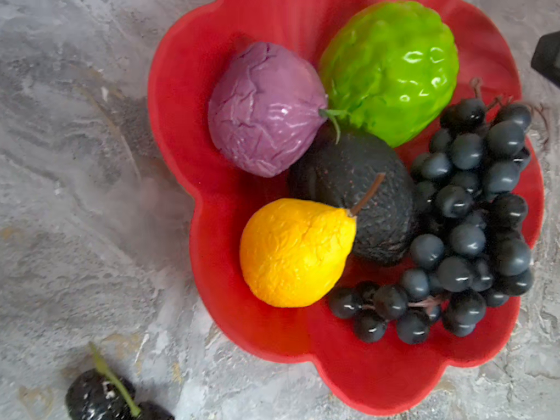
Suppose the yellow fruit near (297, 240) and the bumpy green ball near (388, 68) switched positions. On which side of the yellow fruit near (297, 240) would the bumpy green ball near (388, 68) then be, right or left? left
If this photo were turned upside down, would the bumpy green ball near (388, 68) show up to the left or right of the yellow fruit near (297, 240)? left
Suppose the image is mirrored top-to-bottom; is the bumpy green ball near (388, 68) then positioned higher in it than the dark avocado near (333, 174)? no
